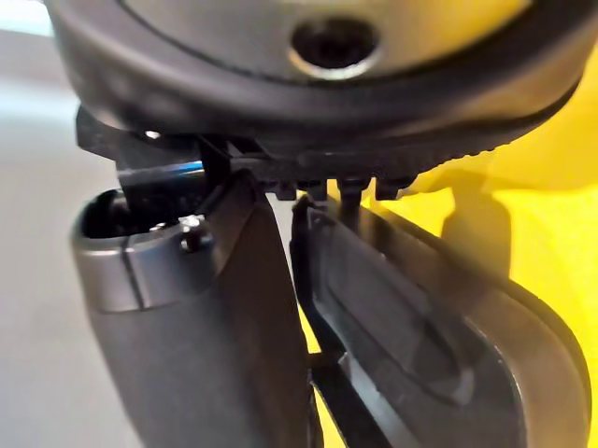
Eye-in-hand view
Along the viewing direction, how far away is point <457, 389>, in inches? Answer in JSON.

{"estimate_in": 4.1}

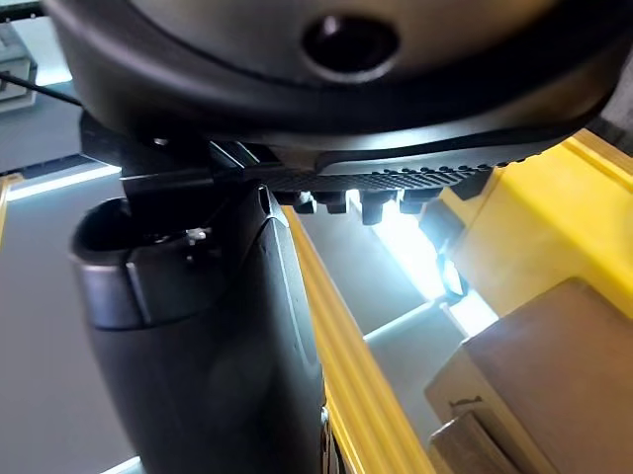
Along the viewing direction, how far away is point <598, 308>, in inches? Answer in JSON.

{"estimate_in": 19.1}

